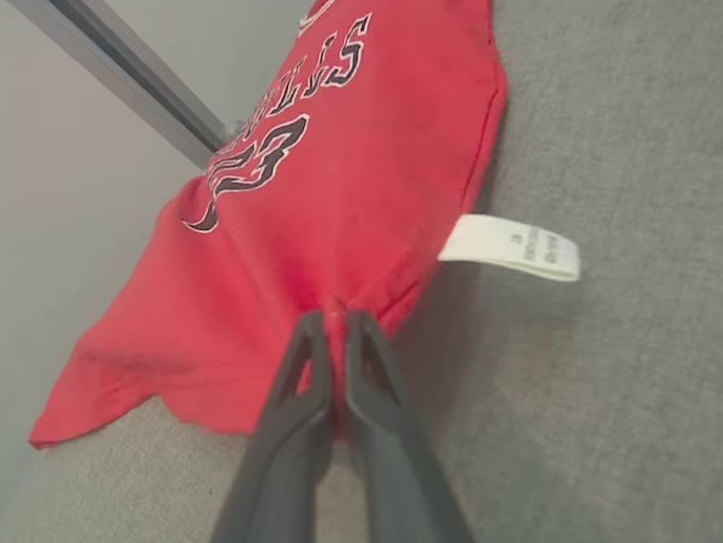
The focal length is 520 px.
The range from the camera to the spot at pixel x=479, y=207 is 185 mm.
The range from the camera to the spot at pixel x=29, y=500 is 274 mm.
The range from the camera to the spot at pixel x=641, y=167 is 161 mm.
The range from the camera to the spot at pixel x=670, y=444 is 124 mm.
The range from the camera to the spot at pixel x=573, y=381 is 141 mm.
The range from the camera to the spot at pixel x=213, y=379 is 192 mm.
Judging by eye, the spot at pixel x=240, y=205 is 213 mm from the camera.
